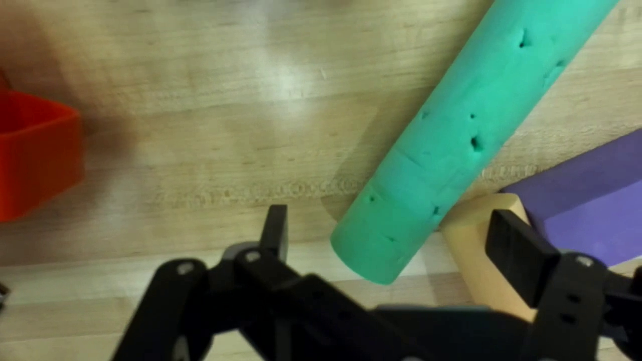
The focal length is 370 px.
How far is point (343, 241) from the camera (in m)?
0.168
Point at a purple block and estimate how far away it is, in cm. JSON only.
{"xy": [592, 200], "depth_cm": 14.9}
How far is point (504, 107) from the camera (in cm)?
13.9
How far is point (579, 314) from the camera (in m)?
0.085
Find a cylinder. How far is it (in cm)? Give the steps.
Position in the image: (472, 130)
Edge pixels: (431, 93), (500, 147)
Span in the image = sqrt((500 - 431)^2 + (147 - 93)^2) = 88 px
Physical span ≈ 3.5 cm
Distance = focal length * physical span / span in the image = 370 * 3.5 / 88 = 14.7 cm
